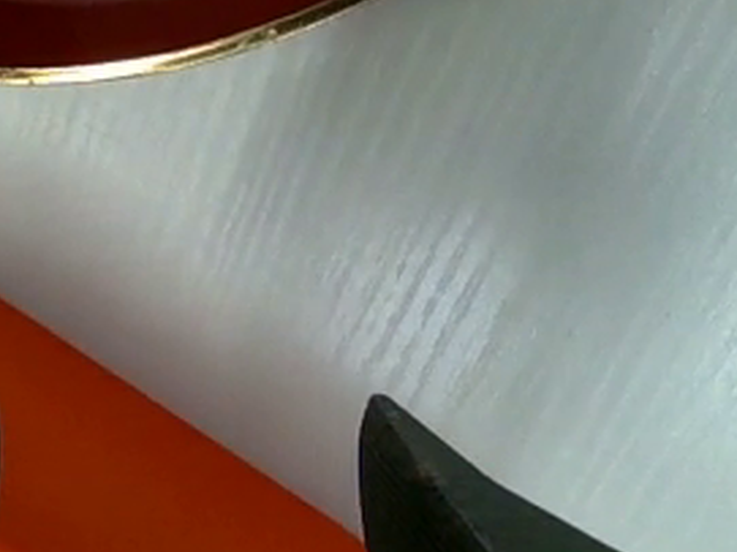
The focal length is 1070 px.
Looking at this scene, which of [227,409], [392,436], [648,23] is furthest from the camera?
[227,409]

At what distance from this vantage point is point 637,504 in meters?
0.207

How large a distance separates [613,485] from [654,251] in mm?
46

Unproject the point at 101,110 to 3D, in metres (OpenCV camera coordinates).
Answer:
(-0.053, -0.033, 0.208)

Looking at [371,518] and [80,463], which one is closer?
[371,518]

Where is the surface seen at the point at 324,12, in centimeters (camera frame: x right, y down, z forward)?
(-0.7, -4.0, 16.4)

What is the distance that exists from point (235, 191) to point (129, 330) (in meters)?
0.041

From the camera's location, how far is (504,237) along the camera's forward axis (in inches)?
7.72

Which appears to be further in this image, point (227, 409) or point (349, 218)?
point (227, 409)

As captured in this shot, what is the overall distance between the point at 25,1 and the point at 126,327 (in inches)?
2.77

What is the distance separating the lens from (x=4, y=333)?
8.59 inches

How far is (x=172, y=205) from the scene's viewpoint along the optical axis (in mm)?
211

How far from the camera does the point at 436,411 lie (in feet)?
0.694

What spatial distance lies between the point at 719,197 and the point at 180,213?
0.320 ft

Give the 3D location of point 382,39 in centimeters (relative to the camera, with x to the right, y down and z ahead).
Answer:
(0.2, -4.1, 18.9)

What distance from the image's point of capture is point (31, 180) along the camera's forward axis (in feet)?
0.713

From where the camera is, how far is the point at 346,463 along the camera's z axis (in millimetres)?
221

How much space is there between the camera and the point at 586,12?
18.0 cm

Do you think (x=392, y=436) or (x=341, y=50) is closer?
(x=392, y=436)

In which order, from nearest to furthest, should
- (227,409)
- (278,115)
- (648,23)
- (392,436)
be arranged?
(392,436) → (648,23) → (278,115) → (227,409)

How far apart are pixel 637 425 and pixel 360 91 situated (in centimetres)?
7.8

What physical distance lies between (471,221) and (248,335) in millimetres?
52

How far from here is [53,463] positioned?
0.193 meters
